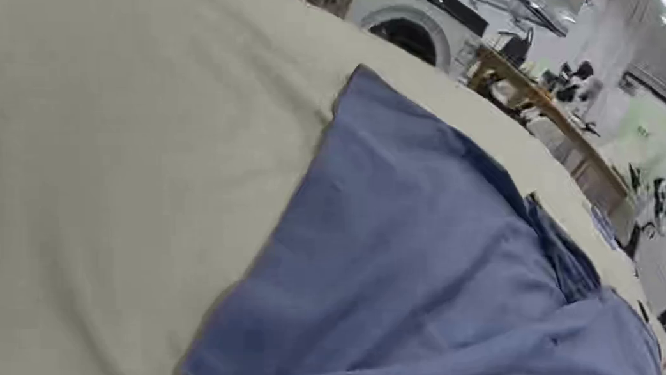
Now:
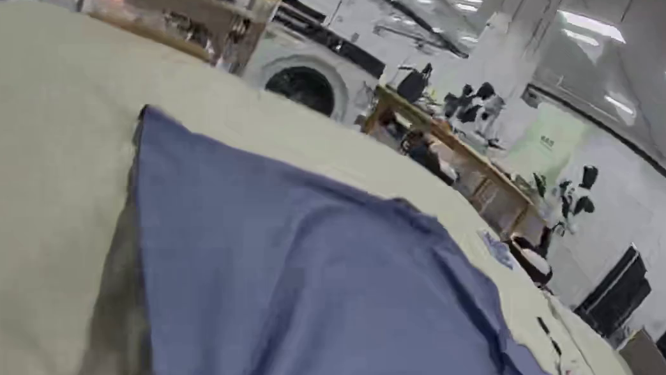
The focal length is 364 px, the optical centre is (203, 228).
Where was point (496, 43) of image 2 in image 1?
[594, 23]
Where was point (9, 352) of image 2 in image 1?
[81, 202]
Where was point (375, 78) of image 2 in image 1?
[477, 36]
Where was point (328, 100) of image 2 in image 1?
[430, 52]
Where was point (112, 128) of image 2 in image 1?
[217, 26]
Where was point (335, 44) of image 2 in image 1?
out of view
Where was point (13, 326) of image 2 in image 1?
[91, 175]
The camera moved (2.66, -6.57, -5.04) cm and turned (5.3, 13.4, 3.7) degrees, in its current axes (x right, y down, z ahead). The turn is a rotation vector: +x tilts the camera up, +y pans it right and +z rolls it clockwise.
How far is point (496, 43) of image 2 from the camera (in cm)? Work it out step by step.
Match in image 1: (594, 23)
Lens distortion: too large to triangulate
Depth by eye ≈ 472.8 cm
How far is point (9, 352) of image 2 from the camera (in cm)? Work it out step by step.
Match in image 1: (81, 202)
Lens distortion: too large to triangulate
Depth by eye ≈ 18.6 cm
